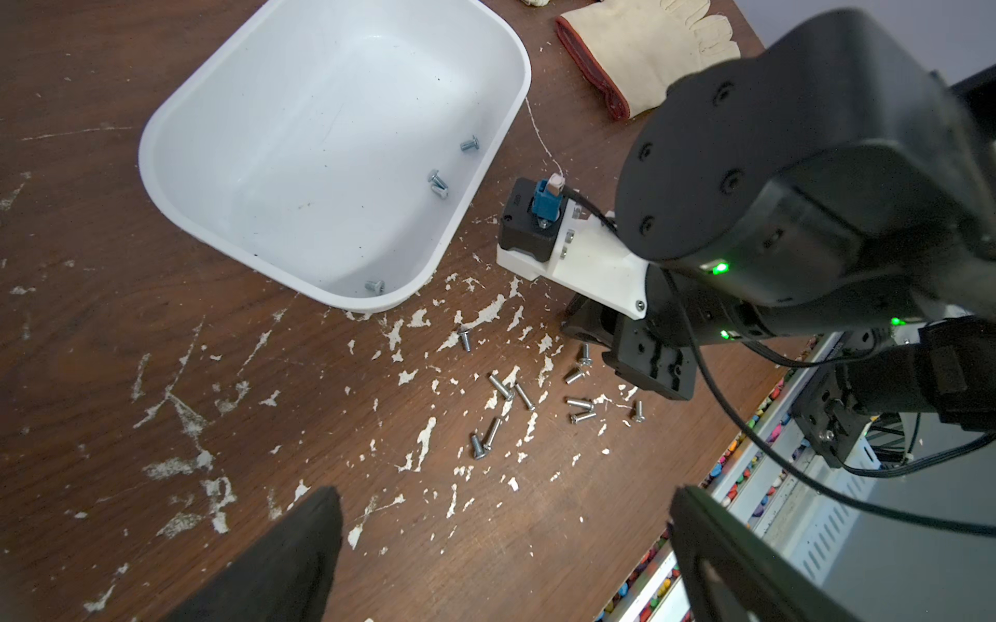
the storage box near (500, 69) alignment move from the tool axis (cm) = 0.1 to the left, 12.1 up
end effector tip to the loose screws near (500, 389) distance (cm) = 17.0
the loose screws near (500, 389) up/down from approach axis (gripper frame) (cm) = 8.4 down
